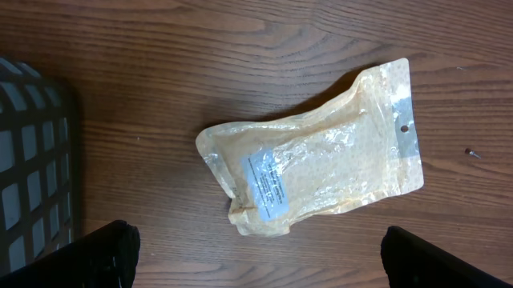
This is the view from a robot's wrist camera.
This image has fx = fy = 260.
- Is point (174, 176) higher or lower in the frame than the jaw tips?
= higher
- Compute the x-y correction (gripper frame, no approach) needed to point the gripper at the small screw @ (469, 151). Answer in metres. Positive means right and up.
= (0.269, -0.079)
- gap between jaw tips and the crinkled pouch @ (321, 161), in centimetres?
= 18.7
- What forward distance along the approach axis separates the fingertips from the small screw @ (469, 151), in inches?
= 8.6
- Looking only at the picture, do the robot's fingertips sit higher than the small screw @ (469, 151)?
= no
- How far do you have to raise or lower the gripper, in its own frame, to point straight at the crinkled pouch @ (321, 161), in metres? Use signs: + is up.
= -0.062
